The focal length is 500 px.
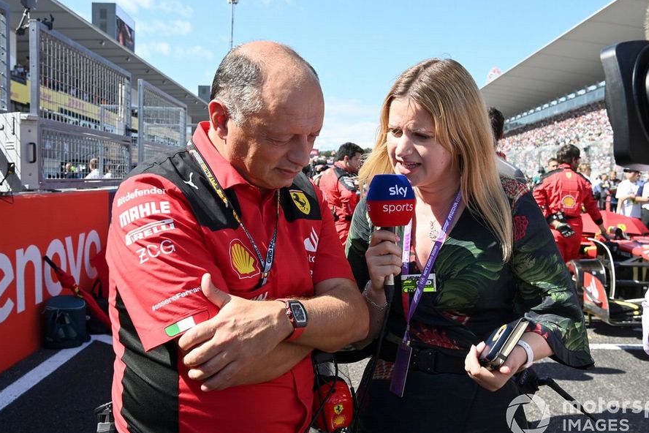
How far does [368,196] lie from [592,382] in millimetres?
3637

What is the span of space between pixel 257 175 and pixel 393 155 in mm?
514

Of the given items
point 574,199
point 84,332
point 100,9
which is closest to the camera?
point 84,332

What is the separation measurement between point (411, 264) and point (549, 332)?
478mm

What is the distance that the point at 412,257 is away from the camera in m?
1.73

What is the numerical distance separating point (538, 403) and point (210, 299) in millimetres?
3073

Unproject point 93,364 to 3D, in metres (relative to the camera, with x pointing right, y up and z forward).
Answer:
(-1.92, -1.23, 4.24)

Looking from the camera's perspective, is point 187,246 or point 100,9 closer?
point 187,246

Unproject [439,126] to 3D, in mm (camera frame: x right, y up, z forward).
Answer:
(387, 301, 1666)

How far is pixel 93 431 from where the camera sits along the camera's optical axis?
318cm

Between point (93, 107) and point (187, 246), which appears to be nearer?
point (187, 246)

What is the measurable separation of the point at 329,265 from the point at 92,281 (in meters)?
4.63

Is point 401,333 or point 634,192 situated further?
point 634,192

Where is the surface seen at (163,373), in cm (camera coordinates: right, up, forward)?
(-42, -41, 134)

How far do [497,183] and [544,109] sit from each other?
3700 cm

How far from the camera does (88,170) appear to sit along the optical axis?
20.9ft

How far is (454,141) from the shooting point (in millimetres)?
1707

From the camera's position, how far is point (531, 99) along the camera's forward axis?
117 ft

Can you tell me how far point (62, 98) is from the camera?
18.1ft

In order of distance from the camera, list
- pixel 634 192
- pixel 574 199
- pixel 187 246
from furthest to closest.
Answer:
1. pixel 634 192
2. pixel 574 199
3. pixel 187 246

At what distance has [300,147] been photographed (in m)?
1.53

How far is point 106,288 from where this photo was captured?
18.3 ft

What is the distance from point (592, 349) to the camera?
498 centimetres
